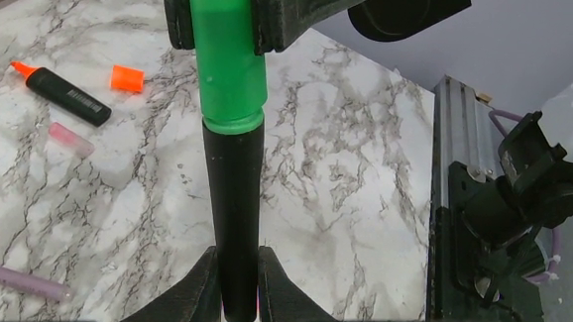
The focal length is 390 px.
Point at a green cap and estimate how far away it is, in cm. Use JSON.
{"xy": [232, 77], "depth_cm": 9.2}
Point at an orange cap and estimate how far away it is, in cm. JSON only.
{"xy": [127, 78], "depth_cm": 39.6}
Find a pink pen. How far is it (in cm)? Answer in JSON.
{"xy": [28, 283], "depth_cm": 26.2}
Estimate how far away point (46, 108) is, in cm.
35.7
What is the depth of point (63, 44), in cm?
41.1
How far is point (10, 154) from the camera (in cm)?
32.0
